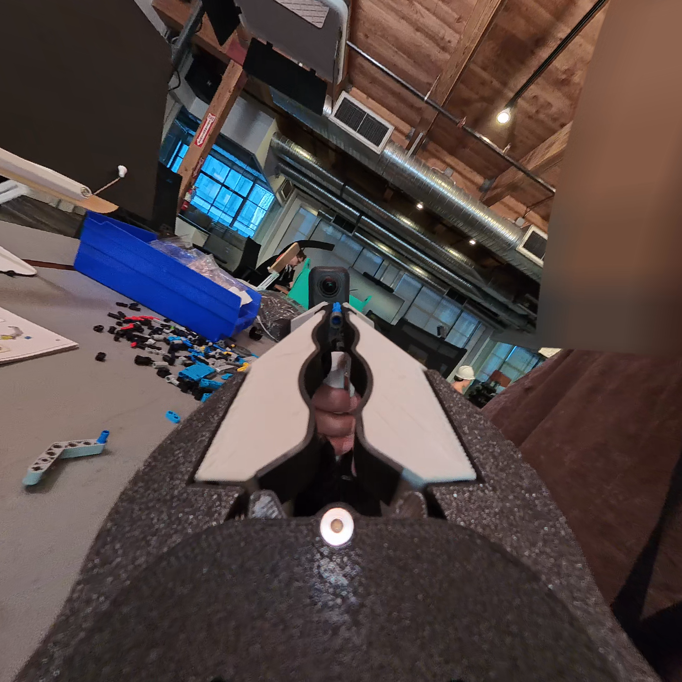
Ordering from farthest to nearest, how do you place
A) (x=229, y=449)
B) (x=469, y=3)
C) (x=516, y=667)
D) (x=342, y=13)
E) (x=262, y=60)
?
(x=469, y=3), (x=262, y=60), (x=342, y=13), (x=229, y=449), (x=516, y=667)

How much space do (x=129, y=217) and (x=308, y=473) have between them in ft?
5.734

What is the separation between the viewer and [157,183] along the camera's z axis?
152.5cm

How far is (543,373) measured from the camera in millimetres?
360

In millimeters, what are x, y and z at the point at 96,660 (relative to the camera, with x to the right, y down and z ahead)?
(-32, 42, 38)

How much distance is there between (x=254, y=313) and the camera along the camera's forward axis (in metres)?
0.710

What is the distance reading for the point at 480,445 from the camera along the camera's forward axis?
71 millimetres

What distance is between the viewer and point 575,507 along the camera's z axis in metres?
0.224

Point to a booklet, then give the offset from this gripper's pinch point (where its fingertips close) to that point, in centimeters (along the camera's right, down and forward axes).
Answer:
(29, 339), offset (-29.5, 1.3, 11.8)

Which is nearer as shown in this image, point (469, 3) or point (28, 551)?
point (28, 551)

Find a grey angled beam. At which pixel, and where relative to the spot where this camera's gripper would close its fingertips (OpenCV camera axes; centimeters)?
[82, 450], offset (-17.7, 9.0, 4.3)

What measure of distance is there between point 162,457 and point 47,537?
15.6 cm

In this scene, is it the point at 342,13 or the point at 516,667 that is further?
the point at 342,13

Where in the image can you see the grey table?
[74, 398]

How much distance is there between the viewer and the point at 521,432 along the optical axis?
0.324 meters

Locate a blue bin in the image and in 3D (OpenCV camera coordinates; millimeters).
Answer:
(158, 273), at (-315, -117, 495)

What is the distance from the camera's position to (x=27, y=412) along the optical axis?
8.10 inches

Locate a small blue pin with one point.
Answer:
[335, 316]

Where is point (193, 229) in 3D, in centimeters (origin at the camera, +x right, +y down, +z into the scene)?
(-253.6, -190.3, 490.5)

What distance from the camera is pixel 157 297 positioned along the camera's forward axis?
19.99 inches

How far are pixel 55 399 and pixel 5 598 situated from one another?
0.495ft

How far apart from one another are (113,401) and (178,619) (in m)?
0.286
